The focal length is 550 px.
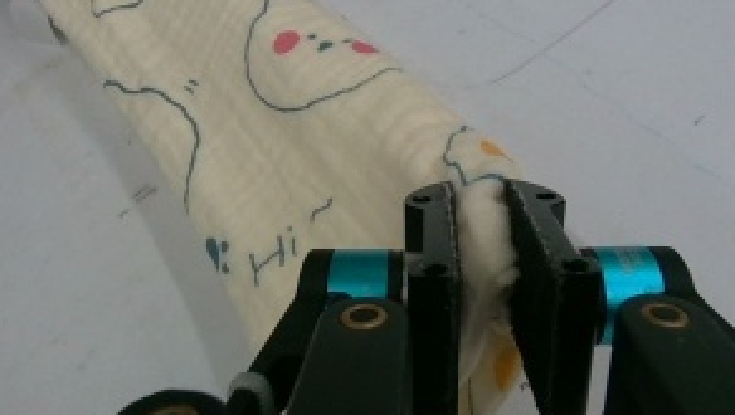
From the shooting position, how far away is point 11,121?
9.42 inches

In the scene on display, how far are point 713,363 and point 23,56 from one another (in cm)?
29.1

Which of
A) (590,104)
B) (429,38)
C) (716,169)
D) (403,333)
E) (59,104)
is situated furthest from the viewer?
(59,104)

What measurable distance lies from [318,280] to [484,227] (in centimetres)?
3.1

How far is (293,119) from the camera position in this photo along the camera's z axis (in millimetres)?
135

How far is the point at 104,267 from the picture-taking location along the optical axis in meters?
0.189

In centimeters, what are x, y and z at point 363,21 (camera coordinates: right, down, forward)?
(-0.1, -7.3, 21.5)

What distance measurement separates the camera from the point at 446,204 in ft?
0.298

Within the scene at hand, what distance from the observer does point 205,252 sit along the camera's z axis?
18.1 cm

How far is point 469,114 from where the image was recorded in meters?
0.180

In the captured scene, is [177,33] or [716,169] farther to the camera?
[177,33]

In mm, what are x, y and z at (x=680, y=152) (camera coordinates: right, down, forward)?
(93, -16, 154)

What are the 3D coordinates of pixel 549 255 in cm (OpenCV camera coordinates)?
(2.6, 0.7, 7.4)

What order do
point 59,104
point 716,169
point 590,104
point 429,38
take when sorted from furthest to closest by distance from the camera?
point 59,104 > point 429,38 > point 590,104 > point 716,169

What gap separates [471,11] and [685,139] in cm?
9.1

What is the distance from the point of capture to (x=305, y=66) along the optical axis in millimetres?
136

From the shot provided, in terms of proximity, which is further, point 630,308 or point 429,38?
point 429,38

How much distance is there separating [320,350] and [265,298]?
0.257ft

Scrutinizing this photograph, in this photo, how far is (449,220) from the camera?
86 millimetres

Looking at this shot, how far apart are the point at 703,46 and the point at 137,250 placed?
19.9 cm

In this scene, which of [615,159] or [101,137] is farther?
[101,137]

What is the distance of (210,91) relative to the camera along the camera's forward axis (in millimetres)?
163
